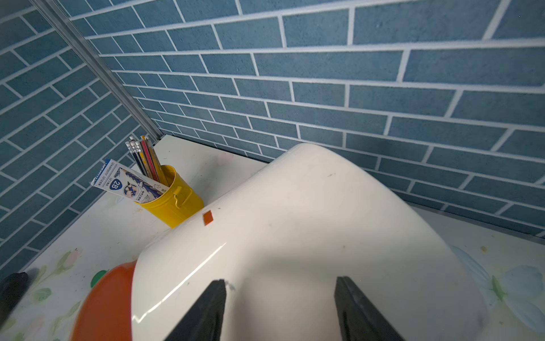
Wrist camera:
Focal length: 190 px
Q: Is the pencil cup still farther away than 200 millimeters along the line the tool tip is pointing?
A: Yes
Q: can u tell if the pencil cup is left or right of gripper
A: Left
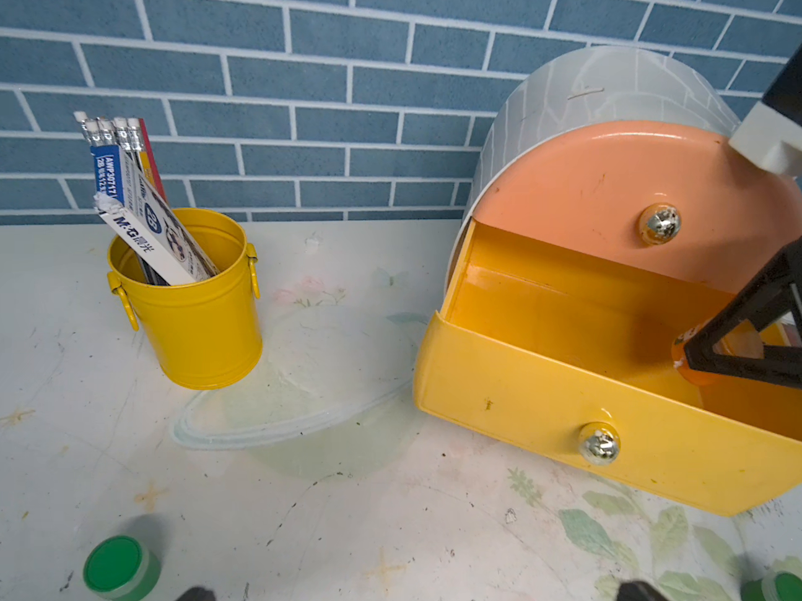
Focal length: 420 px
Q: Is the yellow pencil cup still farther away than 96 millimeters along the line the tool tip is pointing?
A: Yes
Q: can u tell if the yellow pencil cup is left or right of gripper
A: Left
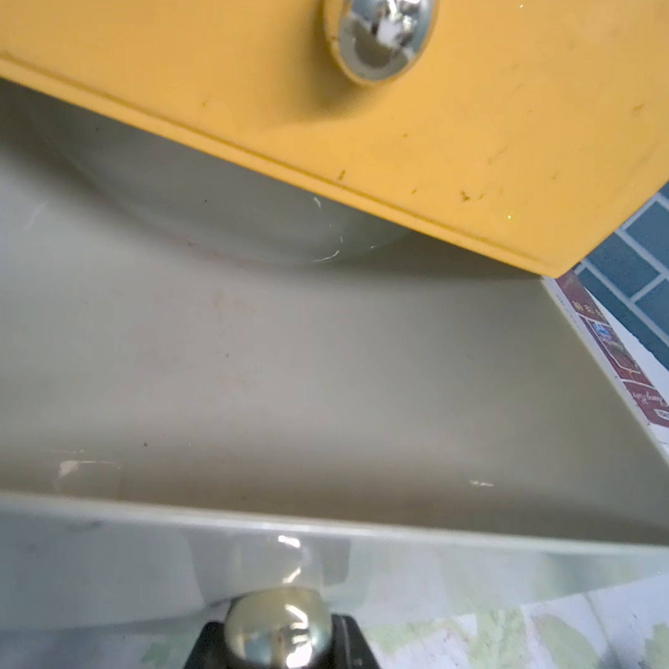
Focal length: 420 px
Q: Is the metal knob @ 378,18 still farther away than 80 millimeters along the line the tool tip is pointing?
A: No
Q: can u tell if the metal knob @ 378,18 is left or right of gripper
A: Right
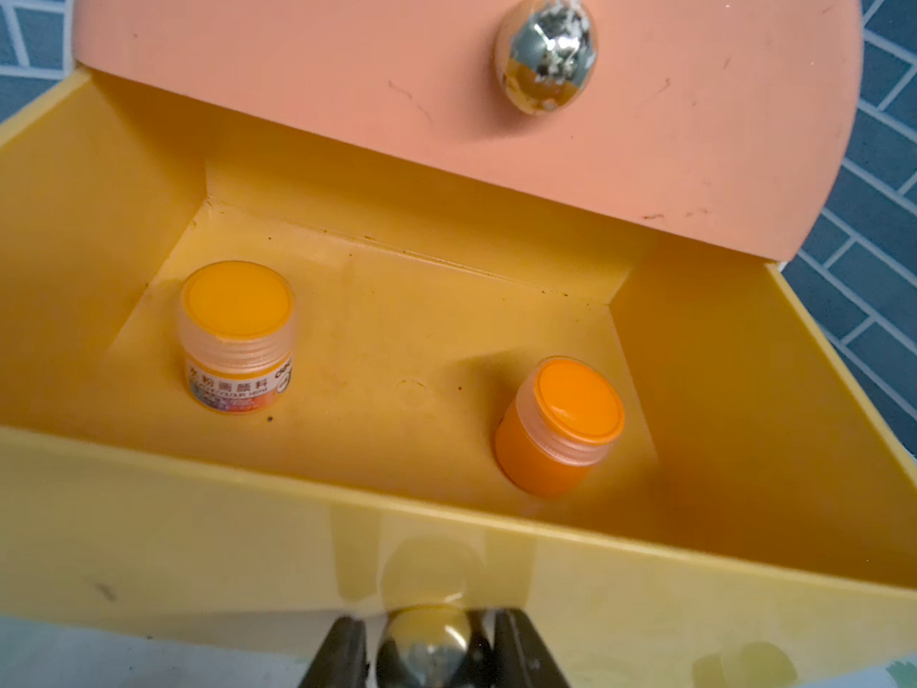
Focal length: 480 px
Q: Is the glossy round-lidded orange can @ 564,420 still farther away than 70 millimeters along the line the tool tip is pointing?
A: No
Q: can u tell if the glossy round-lidded orange can @ 564,420 is left or right of gripper
A: Right
